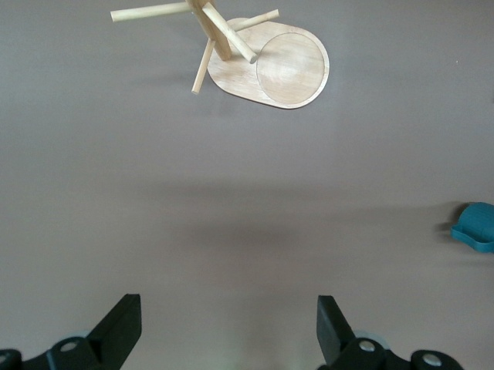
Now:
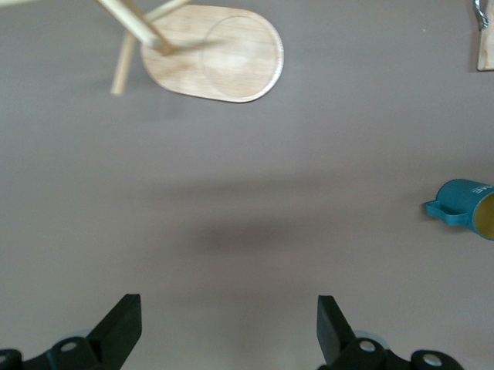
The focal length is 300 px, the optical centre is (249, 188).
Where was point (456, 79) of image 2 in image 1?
[481, 107]
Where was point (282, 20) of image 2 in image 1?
[332, 40]
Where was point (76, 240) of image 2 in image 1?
[122, 215]
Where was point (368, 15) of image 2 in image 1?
[408, 43]
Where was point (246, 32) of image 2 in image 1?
[299, 48]
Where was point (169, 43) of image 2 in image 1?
[230, 50]
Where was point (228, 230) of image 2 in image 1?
[259, 221]
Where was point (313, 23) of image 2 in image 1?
[359, 45]
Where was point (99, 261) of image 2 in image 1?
[141, 237]
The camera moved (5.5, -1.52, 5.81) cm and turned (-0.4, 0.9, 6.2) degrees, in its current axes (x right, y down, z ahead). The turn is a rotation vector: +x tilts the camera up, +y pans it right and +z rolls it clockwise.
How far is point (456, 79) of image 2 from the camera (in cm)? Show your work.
Match in image 1: (481, 107)
Lens distortion: small
Without the rotation = (481, 107) rotated by (0.4, -0.9, -6.2) degrees = (464, 82)
Disparity in x = 464 − 456 = 8 px, too small to triangulate
Estimated depth ≈ 48.1 cm
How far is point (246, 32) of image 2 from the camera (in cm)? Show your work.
Match in image 1: (299, 48)
Lens distortion: small
Without the rotation = (299, 48) rotated by (0.4, -0.9, -6.2) degrees = (279, 41)
Disparity in x = 279 − 246 = 33 px
Pixels from centre = 279 − 249 = 30 px
Depth = (focal length × move right − pixels from centre × move ahead) / disparity = (300 × 5.5 − 30 × 5.81) / 33 = (1650 − 174.3) / 33 = 1475.7 / 33 = 44.7 cm
